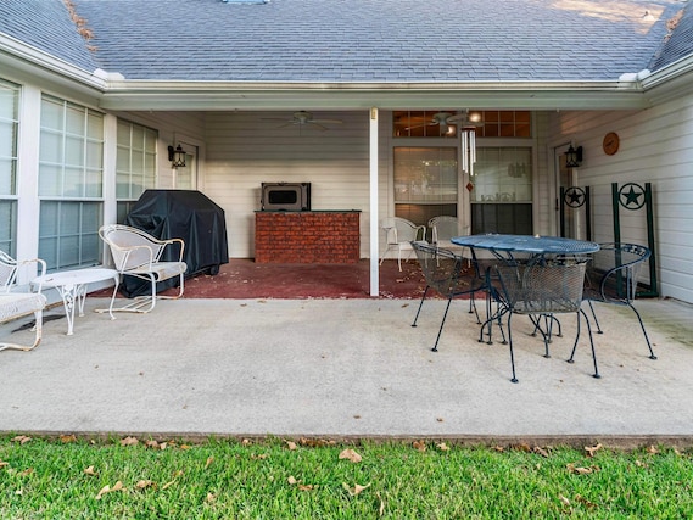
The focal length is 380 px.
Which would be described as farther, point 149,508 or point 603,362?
point 603,362

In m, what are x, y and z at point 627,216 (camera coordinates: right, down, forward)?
(3.96, -0.62, 5.23)

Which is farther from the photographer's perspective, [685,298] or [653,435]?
[685,298]

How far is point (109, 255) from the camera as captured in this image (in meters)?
5.43

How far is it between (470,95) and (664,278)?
3.30 m

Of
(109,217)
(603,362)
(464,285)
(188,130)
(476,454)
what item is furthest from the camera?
(188,130)

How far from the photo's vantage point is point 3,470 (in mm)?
1678

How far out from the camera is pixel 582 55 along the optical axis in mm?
5355

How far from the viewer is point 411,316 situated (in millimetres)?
3931

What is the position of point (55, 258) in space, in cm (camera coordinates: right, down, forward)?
(-341, -2, 465)

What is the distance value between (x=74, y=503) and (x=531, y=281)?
267 cm

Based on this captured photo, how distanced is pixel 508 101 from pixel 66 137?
5392mm

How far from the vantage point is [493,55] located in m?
5.48

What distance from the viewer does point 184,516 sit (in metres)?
1.43

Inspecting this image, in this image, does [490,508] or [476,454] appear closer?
[490,508]

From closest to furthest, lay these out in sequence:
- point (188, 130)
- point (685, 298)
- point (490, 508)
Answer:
point (490, 508) → point (685, 298) → point (188, 130)

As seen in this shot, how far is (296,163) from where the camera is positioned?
8.28m

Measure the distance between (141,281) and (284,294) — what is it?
175cm

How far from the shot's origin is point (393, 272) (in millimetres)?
6670

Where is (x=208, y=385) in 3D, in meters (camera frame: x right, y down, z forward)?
(-0.85, 0.78, 2.42)

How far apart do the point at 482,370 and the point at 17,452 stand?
252cm

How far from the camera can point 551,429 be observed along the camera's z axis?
1836 millimetres

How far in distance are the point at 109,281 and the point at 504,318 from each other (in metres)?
5.09
